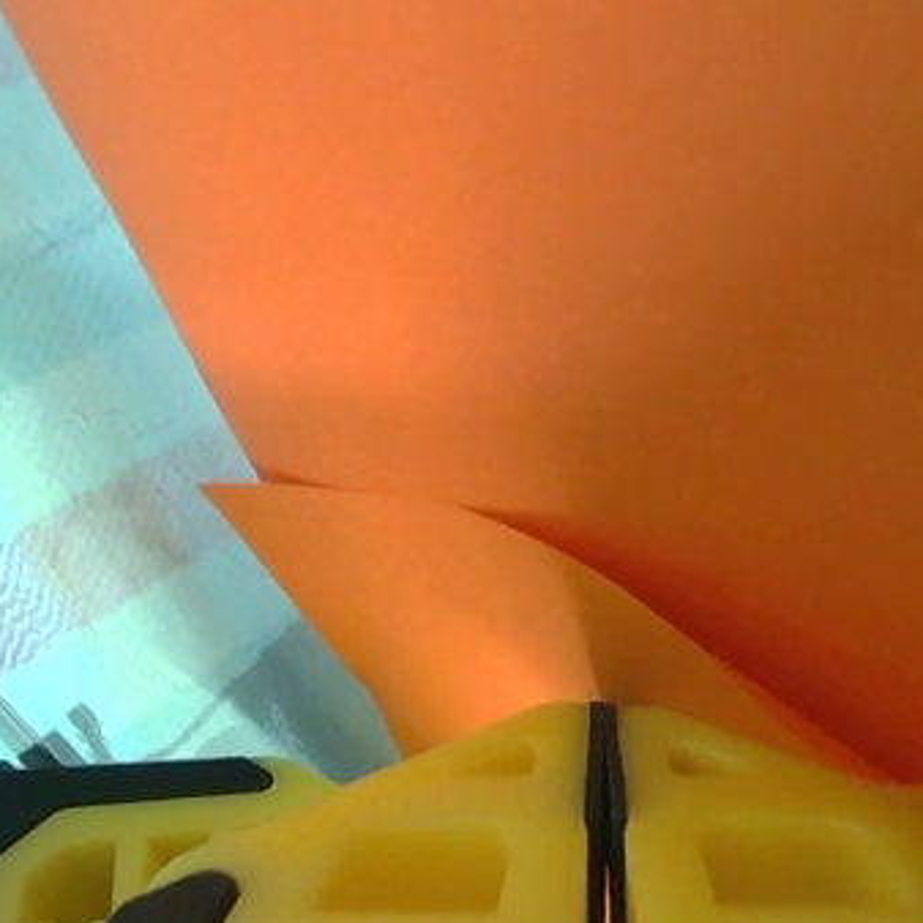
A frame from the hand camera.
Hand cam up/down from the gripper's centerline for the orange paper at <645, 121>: Up.
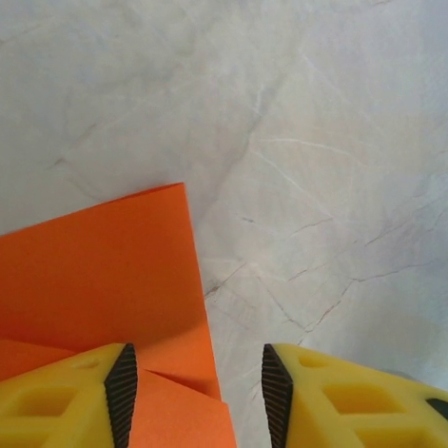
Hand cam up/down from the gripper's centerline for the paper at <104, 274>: Up.
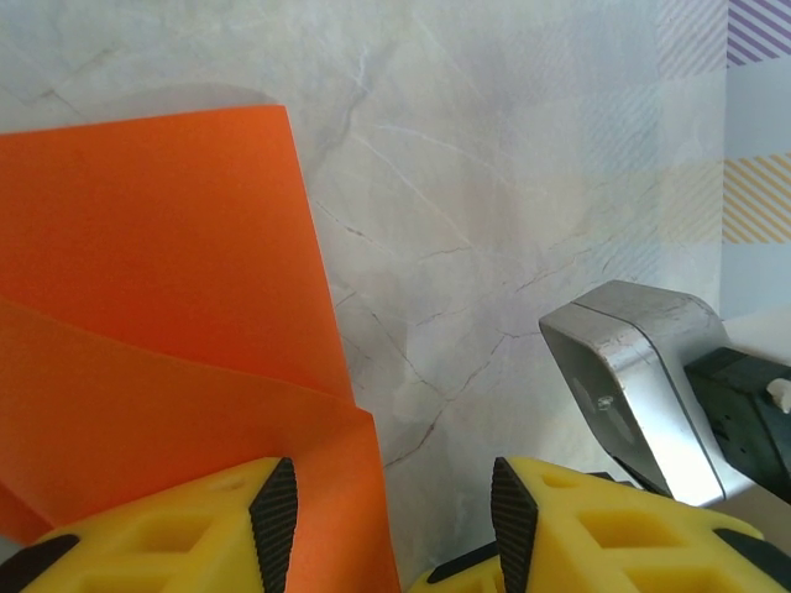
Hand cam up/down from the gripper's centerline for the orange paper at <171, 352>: Up.
